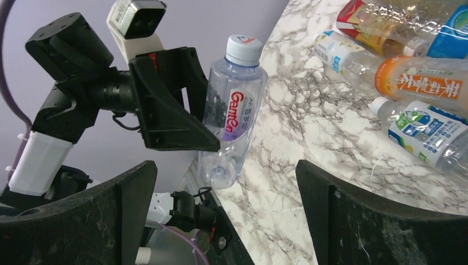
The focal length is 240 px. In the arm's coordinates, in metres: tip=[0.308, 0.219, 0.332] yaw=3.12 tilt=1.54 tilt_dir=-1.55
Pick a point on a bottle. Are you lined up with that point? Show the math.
Bottle: pixel (238, 77)
Spot straight below the gripper: (415, 237)
Gap right in the picture ≈ 0.000 m
Gap up in the picture ≈ 0.093 m
Picture right, in the arm's axes = (cos(yaw), sin(yaw)) = (cos(3.12), sin(3.12)) = (-1.000, 0.022)
Picture up, in the arm's axes = (-sin(yaw), cos(yaw)) = (-0.022, -1.000)
Move = gap right * picture right + gap up * picture up = 0.000 * (-1.000, 0.022) + 0.093 * (-0.022, -1.000) = (-0.002, -0.093) m
Goal = tip + move = (0.308, 0.219) + (-0.002, -0.093) = (0.306, 0.126) m
Length of the move = sqrt((-0.002)^2 + (-0.093)^2) = 0.093 m
Lined up (within 0.02 m)? 0.093 >= 0.02, so no
